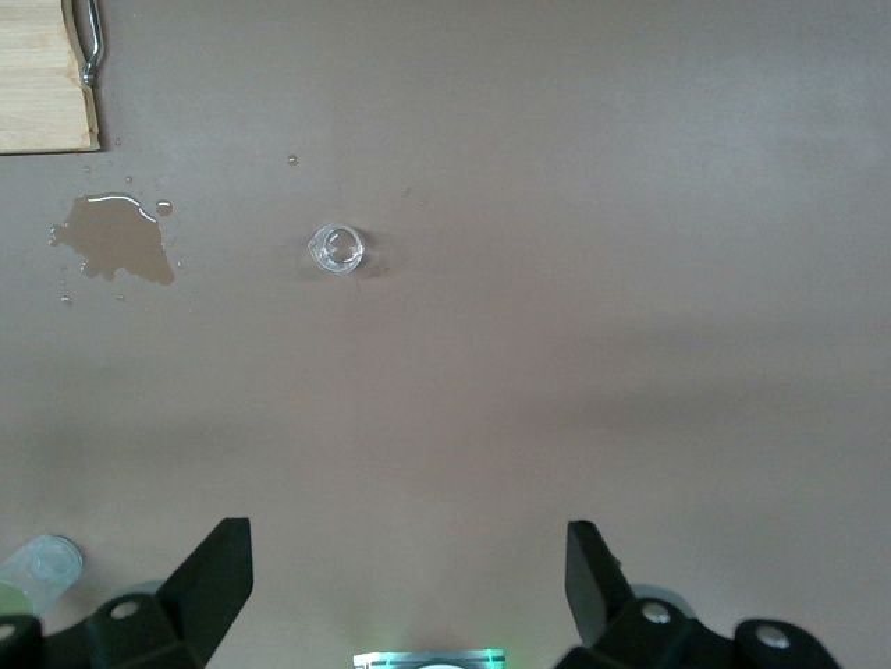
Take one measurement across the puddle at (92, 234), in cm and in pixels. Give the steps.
Real size: about 11.6 cm
Opposite edges: (51, 230), (161, 241)
Size in pixels = sqrt((161 - 51)^2 + (241 - 230)^2) = 111 px
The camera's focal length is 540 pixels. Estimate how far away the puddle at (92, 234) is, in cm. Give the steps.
Depth = focal length * real size / size in pixels = 540 * 11.6 / 111 = 56.4 cm
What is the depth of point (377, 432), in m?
0.628
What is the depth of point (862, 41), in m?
0.543
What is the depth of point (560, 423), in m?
0.629
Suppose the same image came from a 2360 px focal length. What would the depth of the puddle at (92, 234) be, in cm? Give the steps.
Depth = focal length * real size / size in pixels = 2360 * 11.6 / 111 = 246.6 cm
